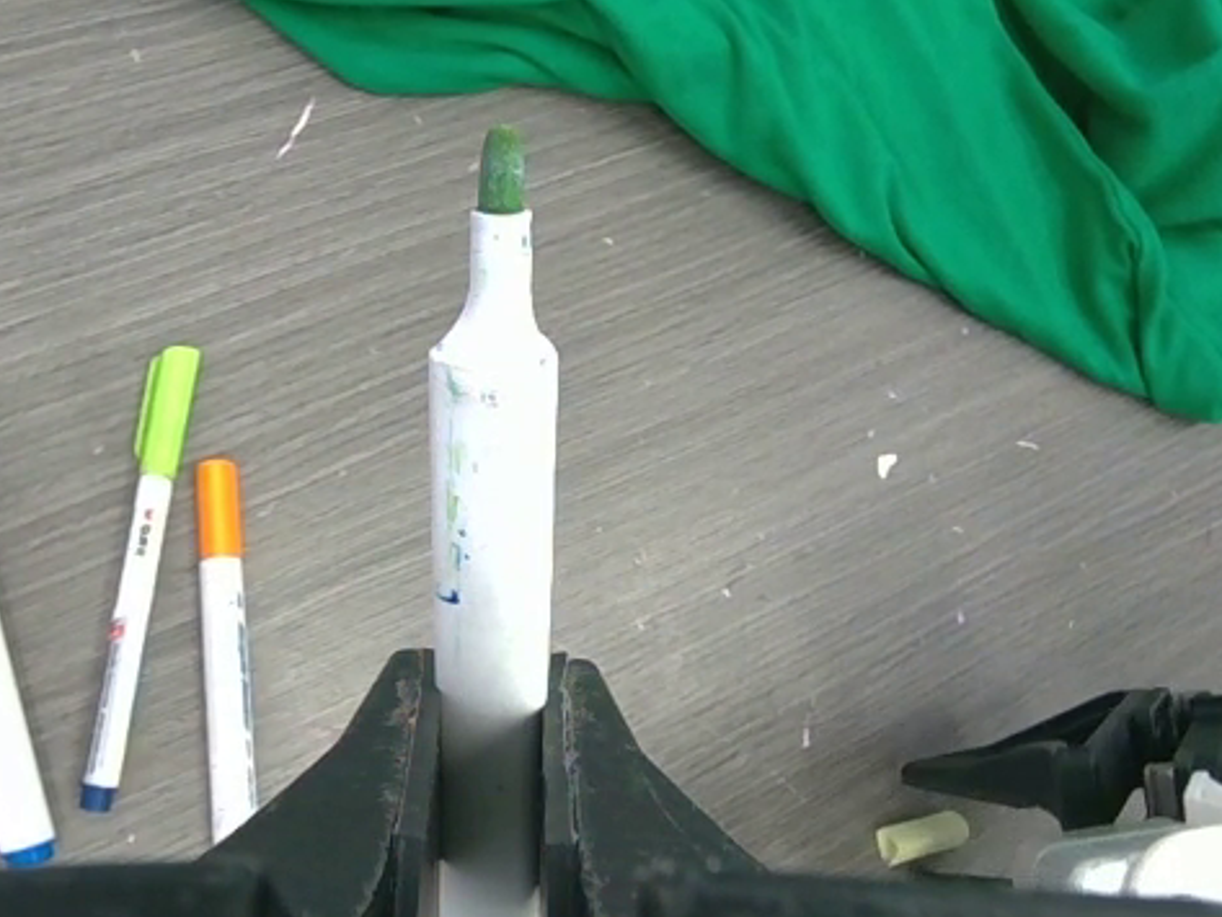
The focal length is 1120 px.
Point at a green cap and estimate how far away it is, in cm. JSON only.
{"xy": [166, 399], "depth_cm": 33.8}
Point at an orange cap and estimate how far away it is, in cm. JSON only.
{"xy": [213, 476], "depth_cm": 33.9}
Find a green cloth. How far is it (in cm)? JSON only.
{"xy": [975, 83], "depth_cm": 43.3}
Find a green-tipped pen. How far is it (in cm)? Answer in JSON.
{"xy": [502, 187], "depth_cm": 9.8}
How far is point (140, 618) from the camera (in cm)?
32.9
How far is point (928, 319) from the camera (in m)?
0.426
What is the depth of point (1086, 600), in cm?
42.6
